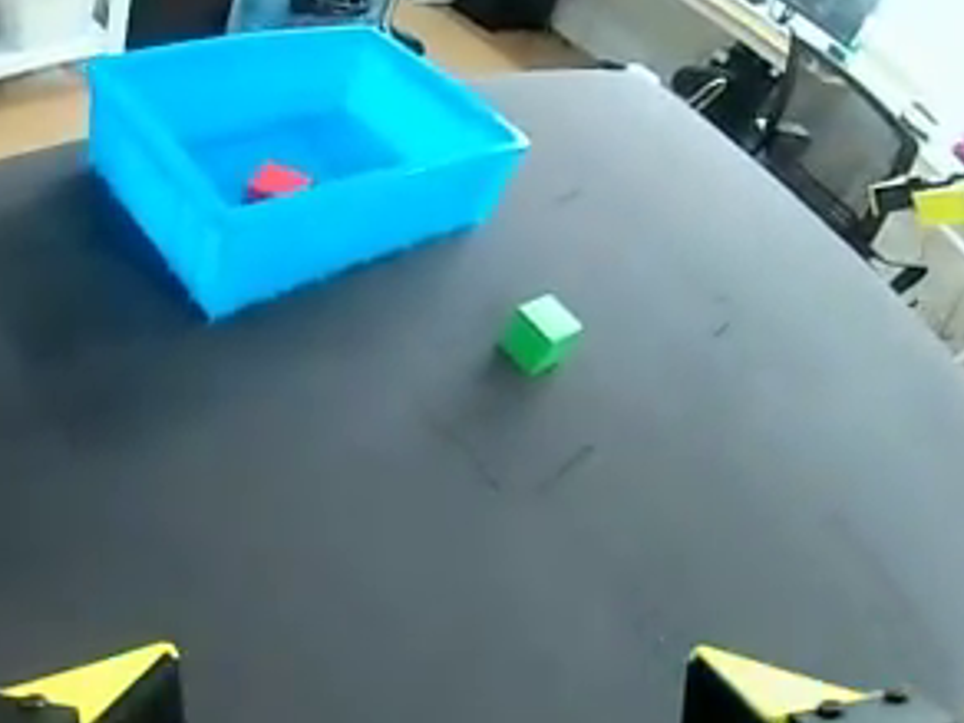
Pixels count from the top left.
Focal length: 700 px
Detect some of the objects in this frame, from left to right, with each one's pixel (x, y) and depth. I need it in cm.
blue plastic bin: [397, 153]; 48.3 cm
green cube: [543, 331]; 37.4 cm
black office chair: [820, 130]; 146.0 cm

